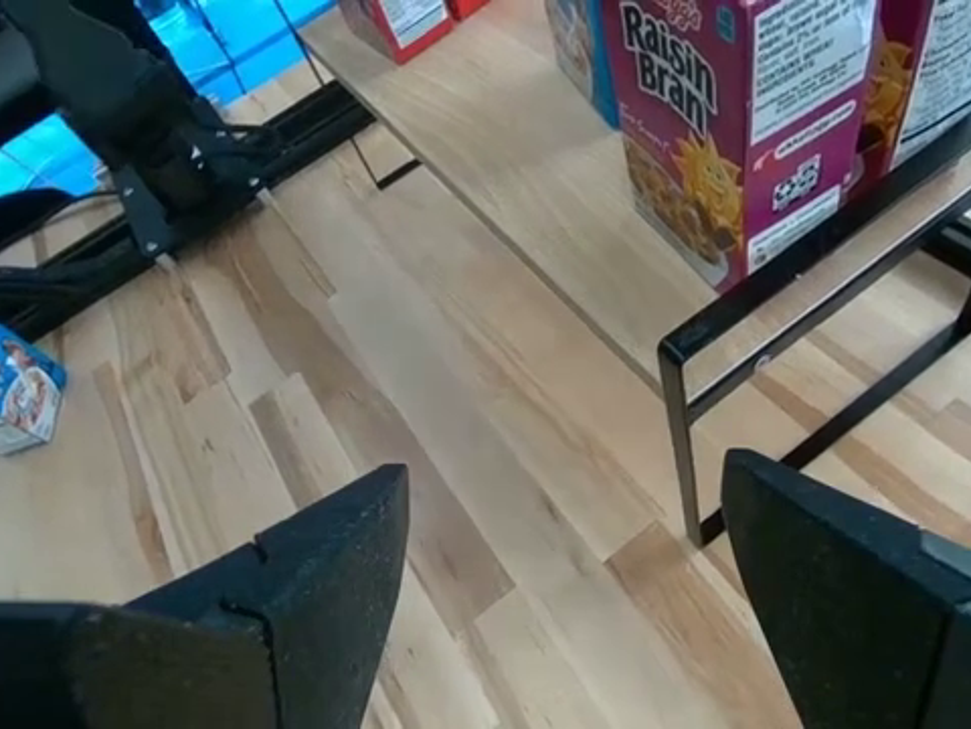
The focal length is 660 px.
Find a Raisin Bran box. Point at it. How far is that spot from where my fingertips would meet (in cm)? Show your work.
Where the fingertips would meet: at (566, 476), depth: about 10.9 cm
Raisin Bran box: at (739, 71), depth: about 15.8 cm
Ahead = object depth - fingertip depth = 15.8 - 10.9 = 4.9 cm
Right of the fingertips: about 4.7 cm
Down from the fingertips: about -8.9 cm
Straight-line distance = sqrt(ahead^2 + right^2 + down^2) = sqrt(4.9^2 + 4.7^2 + (-8.9)^2) = 11.2 cm
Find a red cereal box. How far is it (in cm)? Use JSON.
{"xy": [393, 33], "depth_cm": 38.7}
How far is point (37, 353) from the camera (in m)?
0.521
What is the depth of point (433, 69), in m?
0.386
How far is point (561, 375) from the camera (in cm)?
42.3
